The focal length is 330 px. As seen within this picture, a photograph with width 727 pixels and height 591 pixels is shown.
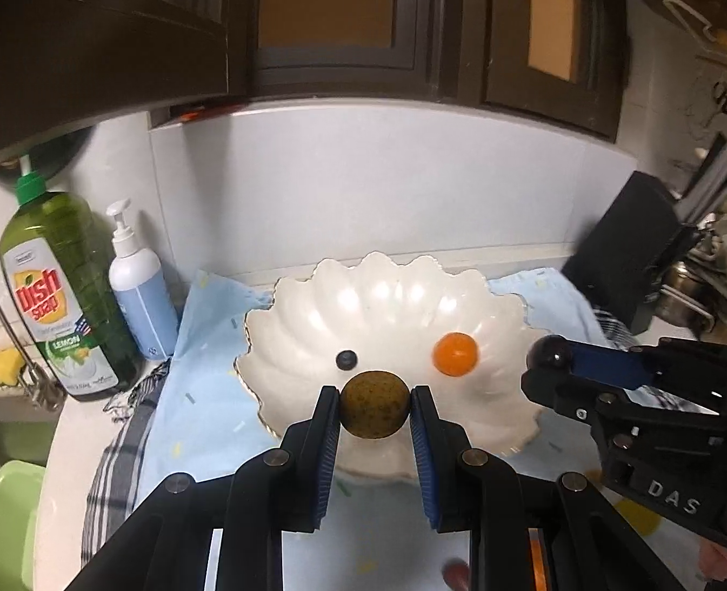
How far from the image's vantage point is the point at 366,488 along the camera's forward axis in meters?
0.23

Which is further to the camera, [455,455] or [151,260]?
[151,260]

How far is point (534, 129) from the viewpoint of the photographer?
369 millimetres

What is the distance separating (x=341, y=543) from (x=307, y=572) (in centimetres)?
3.5

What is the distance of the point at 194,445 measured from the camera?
0.25 m

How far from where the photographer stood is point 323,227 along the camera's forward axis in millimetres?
381

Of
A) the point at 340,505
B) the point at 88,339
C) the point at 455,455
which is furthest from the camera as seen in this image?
the point at 88,339

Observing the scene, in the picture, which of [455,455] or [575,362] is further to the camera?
[575,362]

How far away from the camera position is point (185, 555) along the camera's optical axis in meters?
0.04

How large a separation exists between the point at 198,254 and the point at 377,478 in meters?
0.31

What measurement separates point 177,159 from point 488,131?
0.36m

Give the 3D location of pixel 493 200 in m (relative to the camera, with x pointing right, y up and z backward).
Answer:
(0.177, 0.133, -0.420)

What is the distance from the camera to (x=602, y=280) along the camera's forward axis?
0.41m

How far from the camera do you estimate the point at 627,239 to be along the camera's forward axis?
35.2 cm

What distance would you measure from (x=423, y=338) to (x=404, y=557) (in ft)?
0.77

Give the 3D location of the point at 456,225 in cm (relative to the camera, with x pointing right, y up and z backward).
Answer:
(12.4, 9.5, -42.9)

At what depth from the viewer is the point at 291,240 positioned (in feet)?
1.24
